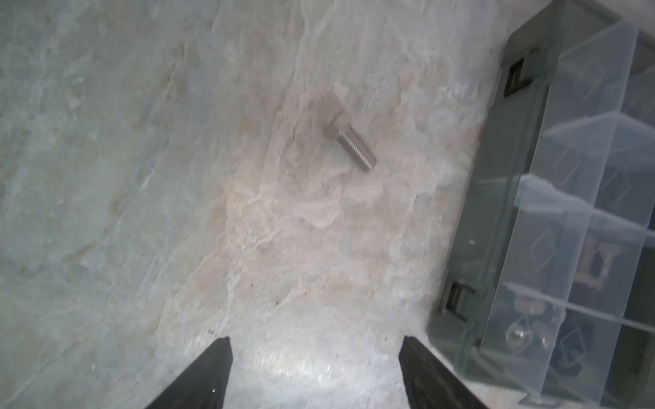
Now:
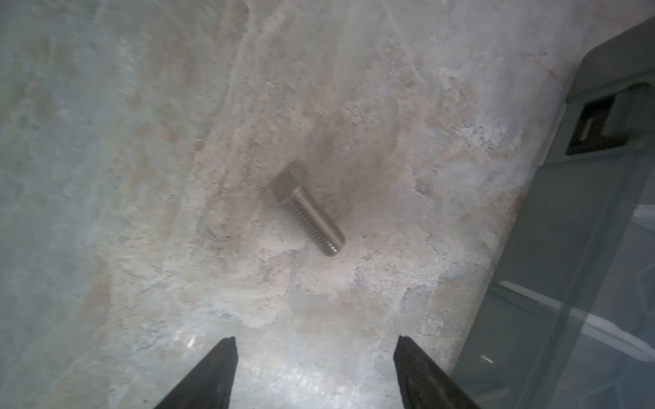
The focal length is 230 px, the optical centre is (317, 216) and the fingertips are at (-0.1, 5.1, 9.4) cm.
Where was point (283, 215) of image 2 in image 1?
[334, 149]
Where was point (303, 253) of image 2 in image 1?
[348, 175]
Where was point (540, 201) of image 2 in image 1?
[492, 128]
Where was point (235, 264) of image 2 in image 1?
[305, 185]
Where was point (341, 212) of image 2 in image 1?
[370, 146]
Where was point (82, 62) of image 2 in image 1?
[204, 58]
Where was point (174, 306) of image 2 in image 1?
[268, 216]
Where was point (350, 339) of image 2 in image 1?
[383, 233]
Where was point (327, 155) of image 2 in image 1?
[359, 109]
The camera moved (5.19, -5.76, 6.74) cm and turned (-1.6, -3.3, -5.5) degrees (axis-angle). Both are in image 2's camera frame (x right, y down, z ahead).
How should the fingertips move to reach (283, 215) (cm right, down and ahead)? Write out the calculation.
In image 1: (334, 149)
Lens distortion: small
With the camera's turn undone = (334, 149) rotated by (1.6, 3.3, 5.5) degrees = (354, 144)
Shift in x = 354 - 283 = 71 px
Pixels from centre = 354 - 317 = 37 px
Depth = (focal length * move right - pixels from centre * move ahead) / shift = (230 * 5.19 - 37 * 6.74) / 71 = (1193.7 - 249.38) / 71 = 944.32 / 71 = 13.3 cm
Right of the camera = (x - centre x) * depth / focal length = (283 - 317) * 13.3 / 230 = -2.0 cm
Down from the camera = (y - centre y) * depth / focal length = (215 - 216) * 13.3 / 230 = -0.1 cm
Offset = (right, down, depth) - fingertips = (-2.0, -0.1, 13.3) - (-0.1, 5.1, 9.4) = (-1.9, -5.2, 3.9) cm
Between the fingers? no
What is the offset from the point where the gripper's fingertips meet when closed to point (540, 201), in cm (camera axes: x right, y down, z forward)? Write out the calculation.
In image 1: (492, 128)
Lens distortion: small, but non-square pixels can throw off triangulation
Estimated depth: about 13.3 cm
Right of the camera = (x - centre x) * depth / focal length = (540 - 317) * 13.3 / 230 = 12.9 cm
Down from the camera = (y - centre y) * depth / focal length = (201 - 216) * 13.3 / 230 = -0.9 cm
Offset = (right, down, depth) - fingertips = (12.9, -0.9, 13.3) - (-0.1, 5.1, 9.4) = (13.0, -6.0, 3.9) cm
Between the fingers? no
